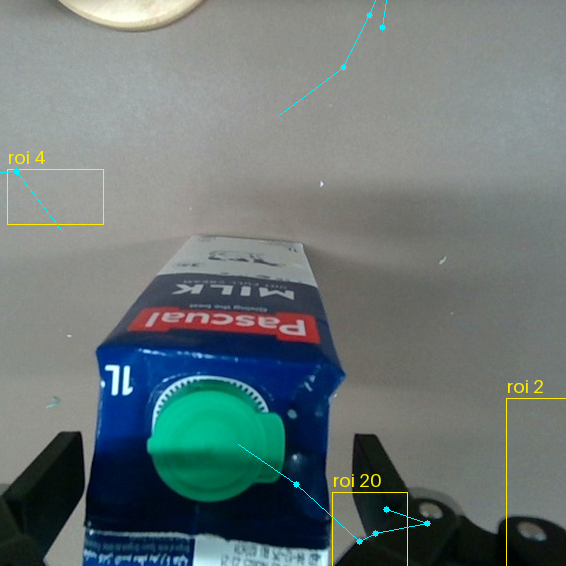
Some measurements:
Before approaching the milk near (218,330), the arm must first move 0 centimetres to the right and 5 centimetres up.
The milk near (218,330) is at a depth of 14 centimetres.
